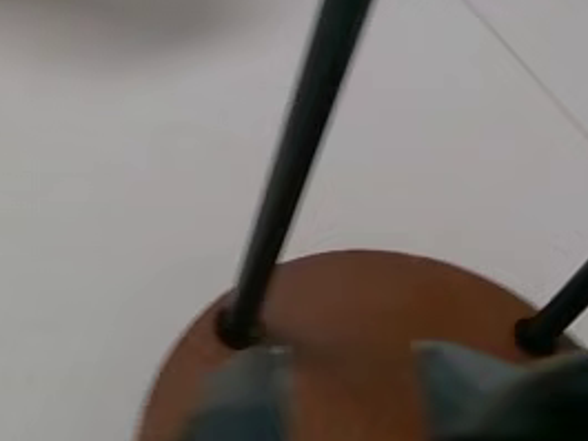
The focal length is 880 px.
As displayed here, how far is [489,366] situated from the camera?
8.4 cm

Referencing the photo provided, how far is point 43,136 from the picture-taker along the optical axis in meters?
0.201

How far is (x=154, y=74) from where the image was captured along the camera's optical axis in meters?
0.221

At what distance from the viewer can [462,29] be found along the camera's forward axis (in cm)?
26.1

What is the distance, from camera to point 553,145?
24.2 centimetres

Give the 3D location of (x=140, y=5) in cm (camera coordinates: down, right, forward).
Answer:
(-5.7, -4.1, 23.4)

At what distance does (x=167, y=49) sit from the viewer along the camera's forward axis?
0.227m

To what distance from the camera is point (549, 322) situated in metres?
0.151

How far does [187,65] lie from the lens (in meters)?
0.226

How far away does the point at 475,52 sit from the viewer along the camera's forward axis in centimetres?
25.7
